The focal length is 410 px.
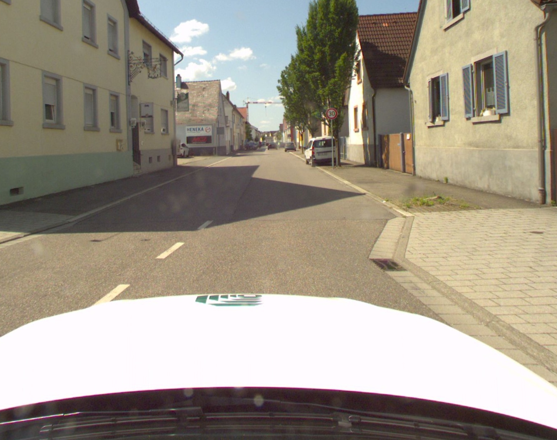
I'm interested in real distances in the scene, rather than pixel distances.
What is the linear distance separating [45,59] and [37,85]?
3.19ft

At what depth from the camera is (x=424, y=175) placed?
15.9m

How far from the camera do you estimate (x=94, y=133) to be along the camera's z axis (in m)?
15.0

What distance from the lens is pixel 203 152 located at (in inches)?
1808

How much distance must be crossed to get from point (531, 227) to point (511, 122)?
4.06m

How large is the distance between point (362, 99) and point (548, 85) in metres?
16.1

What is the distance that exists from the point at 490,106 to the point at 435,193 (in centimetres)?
319

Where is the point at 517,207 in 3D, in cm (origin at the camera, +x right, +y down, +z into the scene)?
(475, -35, 911)

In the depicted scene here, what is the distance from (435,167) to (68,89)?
13.1m

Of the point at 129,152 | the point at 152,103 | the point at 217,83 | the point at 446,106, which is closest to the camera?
the point at 446,106

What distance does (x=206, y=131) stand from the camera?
4545cm

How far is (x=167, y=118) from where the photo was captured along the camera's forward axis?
25.5m

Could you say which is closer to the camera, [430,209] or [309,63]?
[430,209]

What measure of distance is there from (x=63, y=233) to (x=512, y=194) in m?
10.1

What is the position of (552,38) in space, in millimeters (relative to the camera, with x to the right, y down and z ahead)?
(5582, -3730, 8692)

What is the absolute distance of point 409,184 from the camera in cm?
1376

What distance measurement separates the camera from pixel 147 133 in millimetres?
21334

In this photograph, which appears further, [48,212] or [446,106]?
[446,106]

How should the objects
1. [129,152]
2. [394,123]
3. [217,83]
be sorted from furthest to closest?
[217,83] → [394,123] → [129,152]

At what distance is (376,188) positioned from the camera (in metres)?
13.2

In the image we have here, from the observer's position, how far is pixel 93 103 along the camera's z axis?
1504 cm

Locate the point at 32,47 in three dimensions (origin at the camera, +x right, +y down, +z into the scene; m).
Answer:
(-7.42, -5.02, 10.66)

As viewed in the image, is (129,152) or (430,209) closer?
(430,209)
